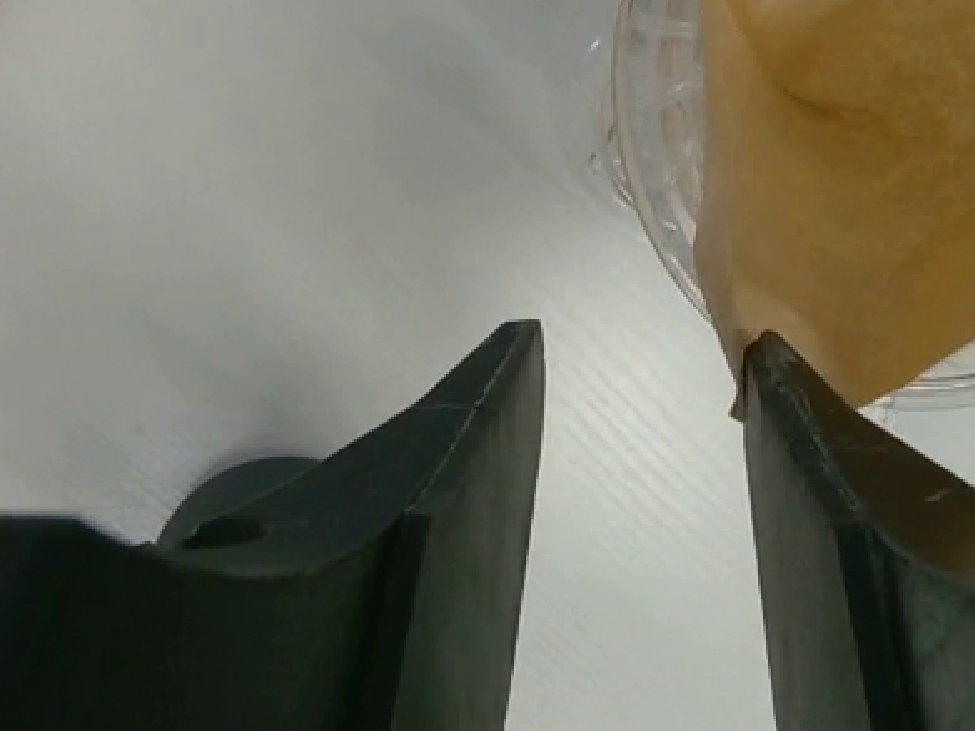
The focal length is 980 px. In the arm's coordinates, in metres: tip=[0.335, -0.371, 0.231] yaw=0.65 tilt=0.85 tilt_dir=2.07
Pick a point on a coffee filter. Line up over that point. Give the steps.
Coffee filter: pixel (968, 130)
Where the gripper would land: (550, 264)
Error right in the picture ≈ 0.058 m
Error up in the picture ≈ 0.035 m
Picture right, in the arm's axes = (cos(yaw), sin(yaw)) = (cos(0.65), sin(0.65)) = (0.796, 0.605)
Picture up, in the arm's axes = (-sin(yaw), cos(yaw)) = (-0.605, 0.796)
Move = error right × picture right + error up × picture up = 0.058 × (0.796, 0.605) + 0.035 × (-0.605, 0.796) = (0.025, 0.063) m
Target = tip + move = (0.335, -0.371) + (0.025, 0.063) = (0.360, -0.308) m
Length of the move = √(0.025² + 0.063²) = 0.068 m
Lined up to begin with (within 0.02 m)? 0.068 ≥ 0.02, so no
